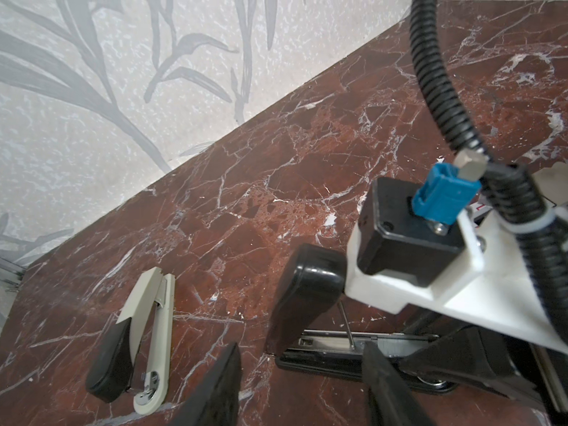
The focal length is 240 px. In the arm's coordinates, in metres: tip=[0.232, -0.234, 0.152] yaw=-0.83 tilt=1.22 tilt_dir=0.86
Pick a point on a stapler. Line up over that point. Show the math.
Stapler: pixel (304, 294)
Where the gripper would land: (354, 406)
Gap right in the picture ≈ 0.001 m
Gap up in the picture ≈ 0.028 m
Picture right, in the arm's axes = (cos(yaw), sin(yaw)) = (cos(-0.83), sin(-0.83)) = (0.675, -0.738)
Picture up, in the arm's axes = (-sin(yaw), cos(yaw)) = (0.738, 0.675)
Move = gap right * picture right + gap up * picture up = 0.001 * (0.675, -0.738) + 0.028 * (0.738, 0.675) = (0.021, 0.018) m
Target = tip + move = (0.232, -0.234) + (0.021, 0.018) = (0.253, -0.216) m
Length of the move = sqrt(0.021^2 + 0.018^2) = 0.028 m
Already lined up (within 0.02 m)? 0.028 >= 0.02, so no
